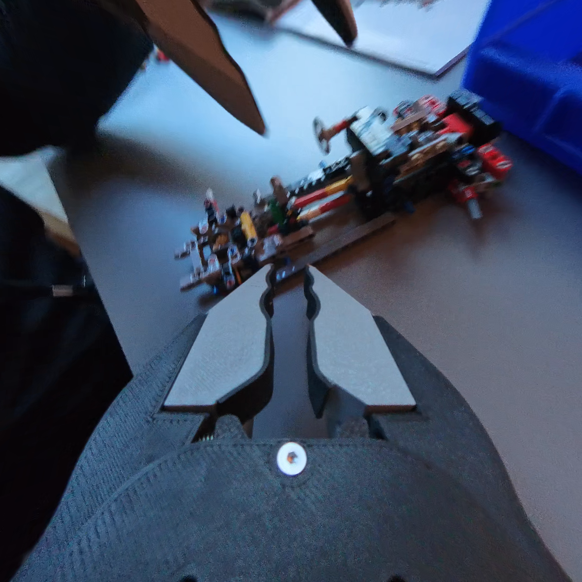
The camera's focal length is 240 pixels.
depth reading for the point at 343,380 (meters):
0.07
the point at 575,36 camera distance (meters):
0.18
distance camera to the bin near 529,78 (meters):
0.14
